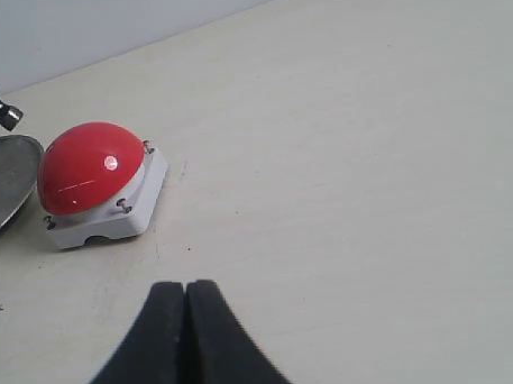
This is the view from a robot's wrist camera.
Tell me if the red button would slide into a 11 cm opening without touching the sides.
yes

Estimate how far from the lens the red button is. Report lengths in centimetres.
approximately 41.0 cm

